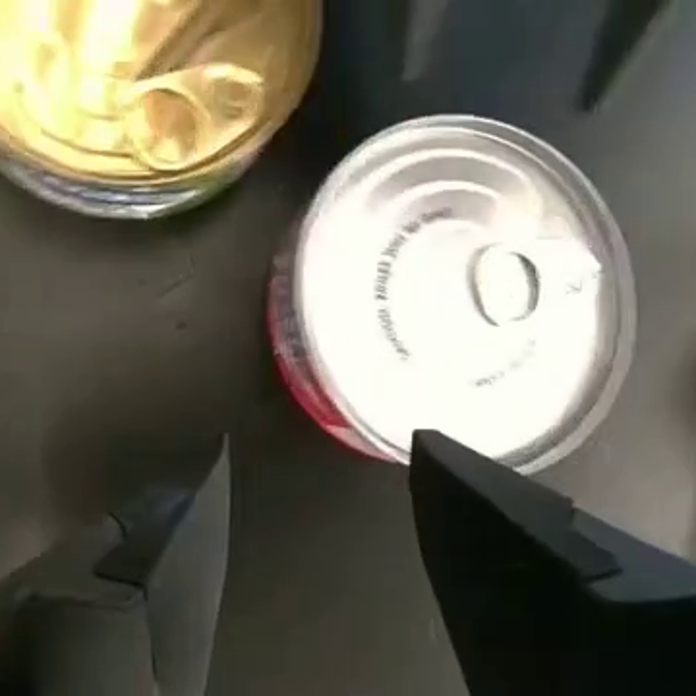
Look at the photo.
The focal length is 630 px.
To center the gripper's aim on the can at (126, 97), which vertical direction in the camera picture? Up.
Where does the can at (126, 97) sit laterally compared with the fingertips? Left: 40mm.
How much approach distance remains between the fingertips and the can at (126, 97)? 46mm.
